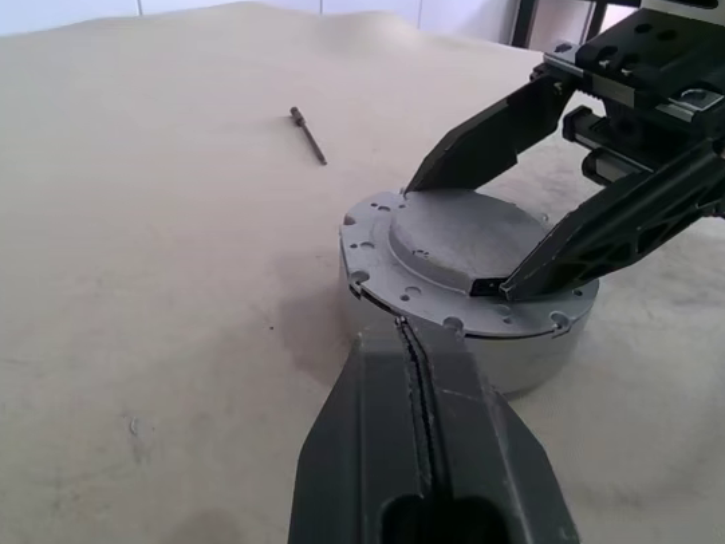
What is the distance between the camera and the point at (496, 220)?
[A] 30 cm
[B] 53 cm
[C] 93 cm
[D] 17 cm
D
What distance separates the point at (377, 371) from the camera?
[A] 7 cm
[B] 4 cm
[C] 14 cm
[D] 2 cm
A
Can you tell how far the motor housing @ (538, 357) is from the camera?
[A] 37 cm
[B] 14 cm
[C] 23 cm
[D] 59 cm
B
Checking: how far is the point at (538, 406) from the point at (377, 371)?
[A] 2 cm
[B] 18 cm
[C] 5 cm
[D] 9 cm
D
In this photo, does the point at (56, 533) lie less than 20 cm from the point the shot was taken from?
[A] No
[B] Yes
B
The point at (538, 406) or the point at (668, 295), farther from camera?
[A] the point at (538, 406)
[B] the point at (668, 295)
B
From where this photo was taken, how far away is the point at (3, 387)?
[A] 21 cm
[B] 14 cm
B
